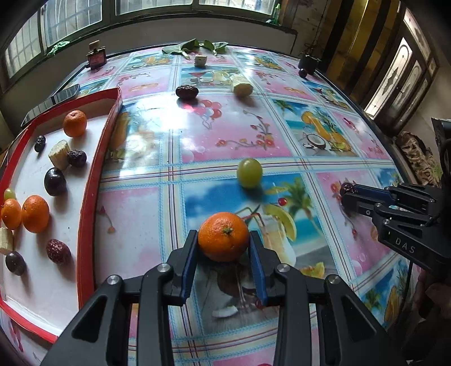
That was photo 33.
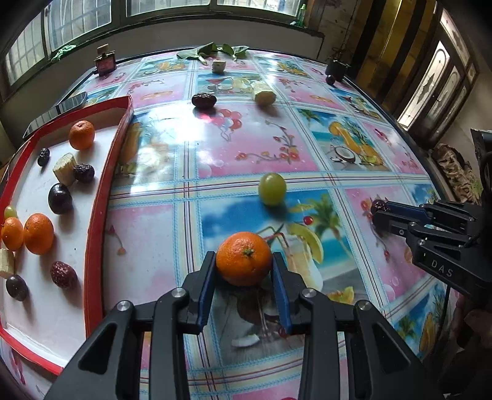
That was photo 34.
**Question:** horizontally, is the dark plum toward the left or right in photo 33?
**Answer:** right

